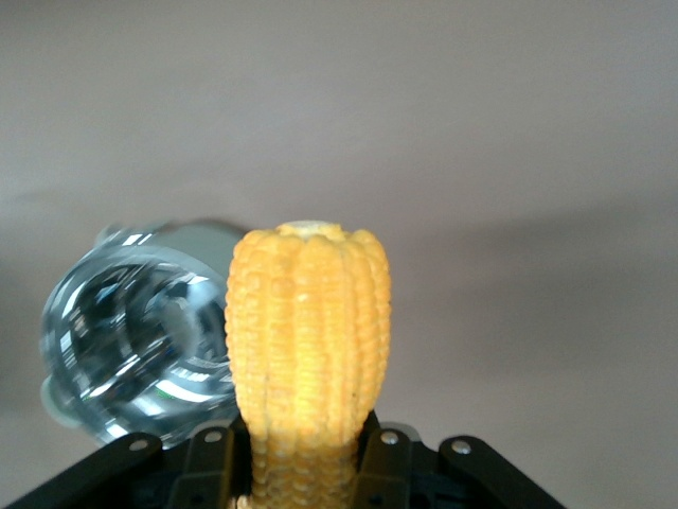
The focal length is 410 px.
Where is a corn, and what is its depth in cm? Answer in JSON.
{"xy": [309, 283], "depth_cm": 11.1}
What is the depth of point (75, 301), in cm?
41.9
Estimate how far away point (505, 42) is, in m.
0.402
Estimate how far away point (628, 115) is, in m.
0.399
